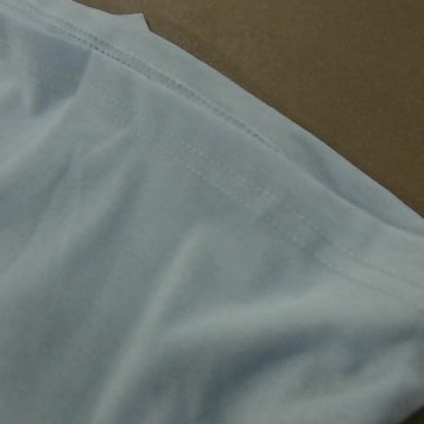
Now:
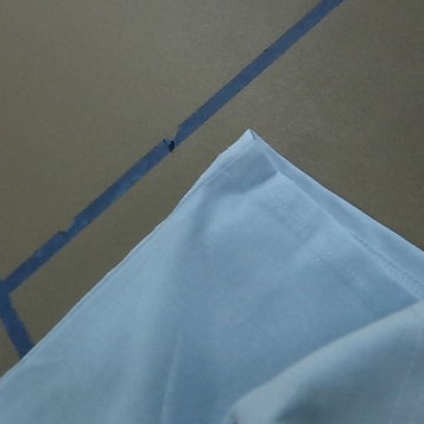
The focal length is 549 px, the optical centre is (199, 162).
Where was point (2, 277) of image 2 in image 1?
out of view
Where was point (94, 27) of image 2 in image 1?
out of view
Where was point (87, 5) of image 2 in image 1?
out of view
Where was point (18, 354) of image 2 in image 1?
out of view
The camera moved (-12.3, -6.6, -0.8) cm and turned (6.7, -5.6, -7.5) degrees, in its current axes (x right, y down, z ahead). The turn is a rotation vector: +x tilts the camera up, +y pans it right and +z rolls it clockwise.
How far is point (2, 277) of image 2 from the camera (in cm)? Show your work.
Same point in image 1: out of view, so can't triangulate
Depth by eye ~ 30.8 cm
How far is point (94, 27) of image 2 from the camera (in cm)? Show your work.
Same point in image 1: out of view, so can't triangulate
Depth by eye ~ 38.0 cm
